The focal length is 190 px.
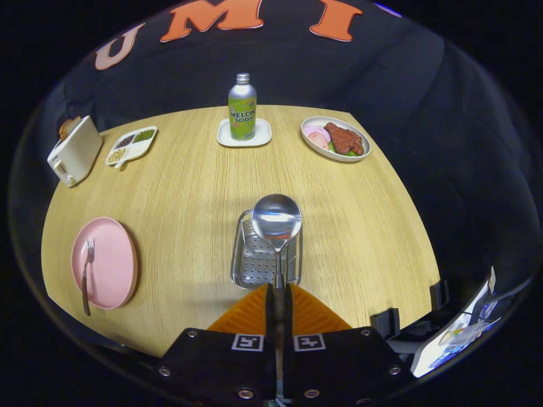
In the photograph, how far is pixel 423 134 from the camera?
0.440 meters

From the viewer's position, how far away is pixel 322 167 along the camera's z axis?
1.337 ft

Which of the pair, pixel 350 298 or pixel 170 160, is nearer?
pixel 350 298

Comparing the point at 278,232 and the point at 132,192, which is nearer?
the point at 278,232

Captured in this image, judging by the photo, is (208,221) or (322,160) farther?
(322,160)

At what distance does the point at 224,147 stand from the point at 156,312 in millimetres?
430

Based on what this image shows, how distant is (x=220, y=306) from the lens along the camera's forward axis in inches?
9.20

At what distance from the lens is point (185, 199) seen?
337 millimetres

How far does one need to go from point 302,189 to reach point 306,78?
0.525m

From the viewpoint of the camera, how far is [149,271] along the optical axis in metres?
0.250

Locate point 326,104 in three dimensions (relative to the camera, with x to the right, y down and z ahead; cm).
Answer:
(21.8, -46.6, 63.3)

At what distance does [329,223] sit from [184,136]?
458 mm

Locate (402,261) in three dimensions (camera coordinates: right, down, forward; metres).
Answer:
(0.264, 0.132, 0.289)

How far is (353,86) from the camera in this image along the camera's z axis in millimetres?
535

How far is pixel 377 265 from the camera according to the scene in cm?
28.4

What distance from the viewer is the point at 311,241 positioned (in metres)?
0.305

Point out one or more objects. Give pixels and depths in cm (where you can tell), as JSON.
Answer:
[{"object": "wire cutlery holder", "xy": [251, 260]}, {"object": "pink plate", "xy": [111, 263]}, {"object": "white toaster", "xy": [74, 152]}, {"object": "divided snack dish", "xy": [131, 146], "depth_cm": 40.1}, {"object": "metal spoon", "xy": [276, 221], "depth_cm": 16.5}, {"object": "green soda bottle", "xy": [242, 107], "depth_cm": 34.0}]

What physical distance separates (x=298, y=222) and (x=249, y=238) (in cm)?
13.4
